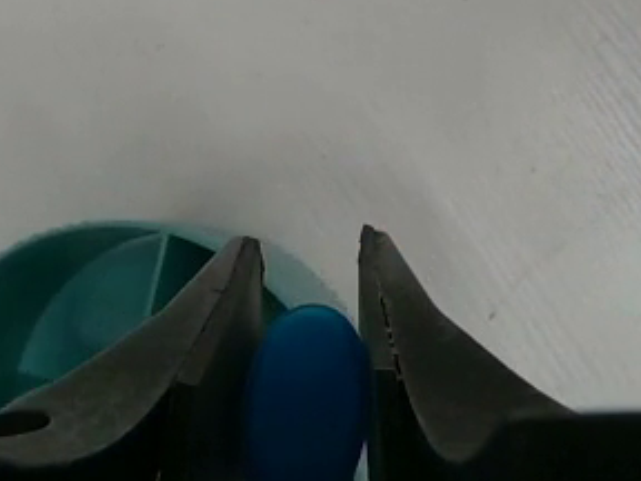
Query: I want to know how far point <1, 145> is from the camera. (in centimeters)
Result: 37.7 centimeters
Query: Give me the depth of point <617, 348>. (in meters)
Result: 0.329 meters
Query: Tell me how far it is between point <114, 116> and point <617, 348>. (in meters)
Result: 0.220 meters
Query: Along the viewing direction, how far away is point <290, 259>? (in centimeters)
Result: 34.8 centimeters
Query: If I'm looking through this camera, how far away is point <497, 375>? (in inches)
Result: 3.5 inches
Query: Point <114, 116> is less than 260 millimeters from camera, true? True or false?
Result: False
